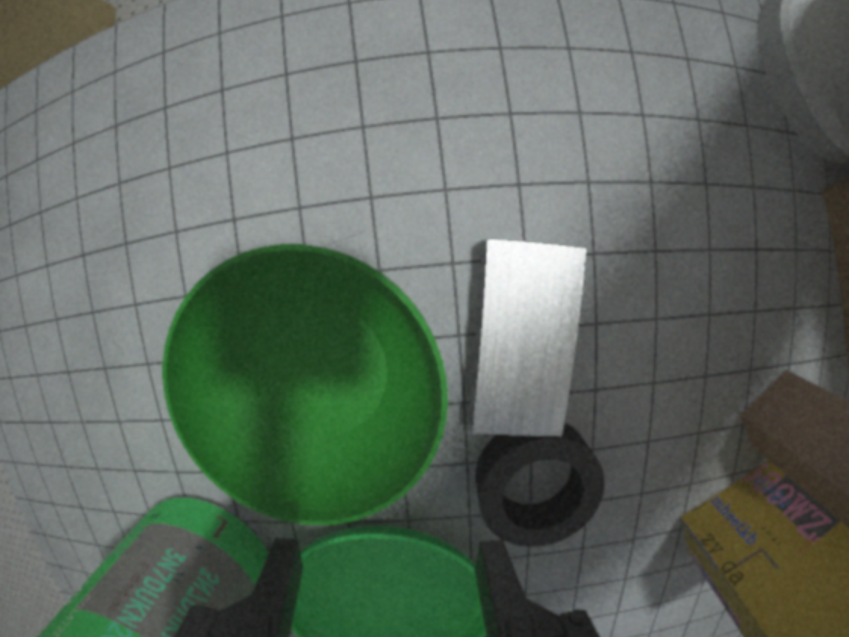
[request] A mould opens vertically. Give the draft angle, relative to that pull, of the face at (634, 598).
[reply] 90 degrees
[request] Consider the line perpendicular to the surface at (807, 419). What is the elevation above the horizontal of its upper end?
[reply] 0 degrees
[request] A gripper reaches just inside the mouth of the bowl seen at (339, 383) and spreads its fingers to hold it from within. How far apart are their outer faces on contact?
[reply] 9cm
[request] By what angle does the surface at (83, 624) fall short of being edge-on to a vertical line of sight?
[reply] 0 degrees
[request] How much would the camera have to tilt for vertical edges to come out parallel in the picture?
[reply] 79 degrees
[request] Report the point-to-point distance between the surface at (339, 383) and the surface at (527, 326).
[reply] 7cm
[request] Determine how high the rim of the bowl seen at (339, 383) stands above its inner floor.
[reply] 3cm
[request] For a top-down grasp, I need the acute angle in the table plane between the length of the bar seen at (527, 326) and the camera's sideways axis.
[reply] 87 degrees
